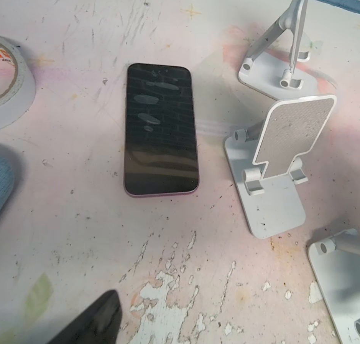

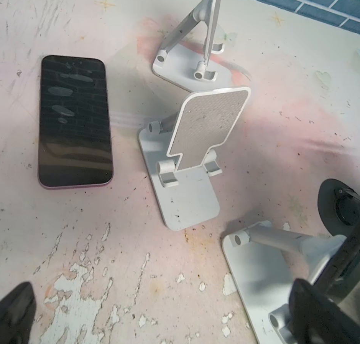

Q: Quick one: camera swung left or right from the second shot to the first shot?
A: left
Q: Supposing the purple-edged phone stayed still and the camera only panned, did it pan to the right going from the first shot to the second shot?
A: yes
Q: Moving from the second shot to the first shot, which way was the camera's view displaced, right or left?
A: left
